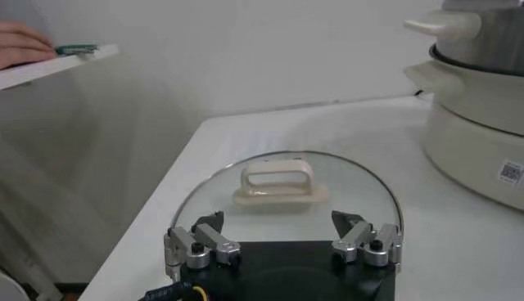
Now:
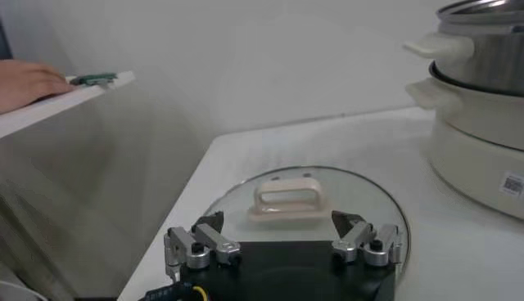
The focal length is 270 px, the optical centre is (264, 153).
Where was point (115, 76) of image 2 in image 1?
[96, 47]
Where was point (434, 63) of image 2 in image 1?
[435, 45]
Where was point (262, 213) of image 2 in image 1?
[249, 195]
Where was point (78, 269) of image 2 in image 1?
[57, 253]
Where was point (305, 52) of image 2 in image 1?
[300, 33]
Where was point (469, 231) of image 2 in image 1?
[462, 219]
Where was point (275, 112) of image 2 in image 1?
[267, 96]
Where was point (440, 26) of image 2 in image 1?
[444, 3]
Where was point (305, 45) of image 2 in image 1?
[301, 25]
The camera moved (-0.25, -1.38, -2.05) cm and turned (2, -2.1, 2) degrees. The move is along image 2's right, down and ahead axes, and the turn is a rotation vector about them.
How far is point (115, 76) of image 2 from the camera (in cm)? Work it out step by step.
Same point in image 1: (96, 47)
Lens distortion: small
With the camera's turn undone = (96, 47) rotated by (-2, 2.1, -2) degrees = (108, 65)
Parallax in y = 65 - 76 = -11 px
Pixels from centre = 65 - 153 = -88 px
Depth = (focal length · move down - pixels from centre · move ahead) / parallax = (270 · (-1.38) - (-88) · (-2.05)) / (-11) = (-372.6 - 180.4) / (-11) = -553 / (-11) = 50.3 cm
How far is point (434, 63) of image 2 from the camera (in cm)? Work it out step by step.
Same point in image 1: (435, 45)
Lens distortion: small
With the camera's turn undone = (435, 45) rotated by (-2, 2.1, -2) degrees = (443, 47)
Parallax in y = 47 - 63 = -16 px
Pixels from centre = 47 - 153 = -106 px
Depth = (focal length · move down - pixels from centre · move ahead) / parallax = (270 · (-1.38) - (-106) · (-2.05)) / (-16) = (-372.6 - 217.3) / (-16) = -589.9 / (-16) = 36.9 cm
